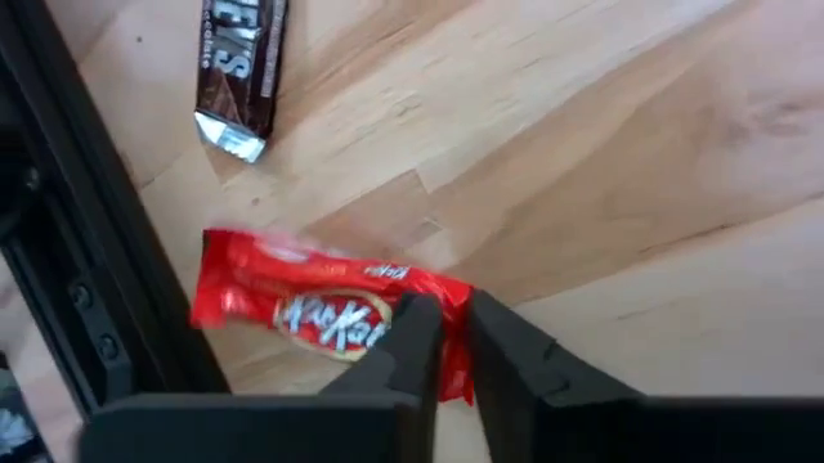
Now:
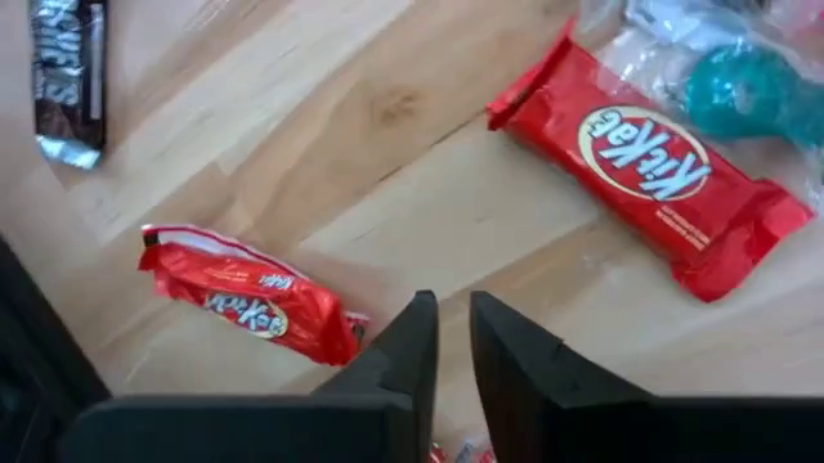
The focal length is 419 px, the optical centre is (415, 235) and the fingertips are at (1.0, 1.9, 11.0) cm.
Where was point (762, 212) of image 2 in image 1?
out of view
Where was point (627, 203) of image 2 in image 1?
out of view
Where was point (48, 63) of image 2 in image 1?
[220, 21]
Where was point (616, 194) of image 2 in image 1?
out of view
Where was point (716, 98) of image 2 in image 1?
out of view
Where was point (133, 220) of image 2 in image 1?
[292, 231]
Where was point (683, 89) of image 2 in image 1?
out of view
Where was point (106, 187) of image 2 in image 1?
[265, 185]
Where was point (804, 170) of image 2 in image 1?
out of view
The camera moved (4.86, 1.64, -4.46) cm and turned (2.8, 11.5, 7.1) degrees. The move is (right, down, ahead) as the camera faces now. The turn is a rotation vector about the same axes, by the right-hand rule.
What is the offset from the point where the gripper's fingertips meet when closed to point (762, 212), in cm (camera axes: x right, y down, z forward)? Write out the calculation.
Same point in image 1: out of view, so can't triangulate
Depth by eye ≈ 10.5 cm
Right of the camera = (x − centre x) × depth ÷ focal length = (762 − 415) × 10.5 ÷ 419 = 8.7 cm
Down from the camera = (y − centre y) × depth ÷ focal length = (212 − 235) × 10.5 ÷ 419 = -0.6 cm
From the fingertips = (right, down, depth) − fingertips = (8.7, -0.6, 10.5) − (1.0, 1.9, 11.0) = (7.7, -2.5, -0.5) cm
Between the fingers? no
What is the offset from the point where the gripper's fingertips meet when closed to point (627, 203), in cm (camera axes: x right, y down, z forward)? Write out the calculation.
Same point in image 1: out of view, so can't triangulate
Depth by eye ≈ 11.1 cm
Right of the camera = (x − centre x) × depth ÷ focal length = (627 − 415) × 11.1 ÷ 419 = 5.6 cm
Down from the camera = (y − centre y) × depth ÷ focal length = (203 − 235) × 11.1 ÷ 419 = -0.8 cm
From the fingertips = (right, down, depth) − fingertips = (5.6, -0.8, 11.1) − (1.0, 1.9, 11.0) = (4.6, -2.7, 0.1) cm
Between the fingers? no
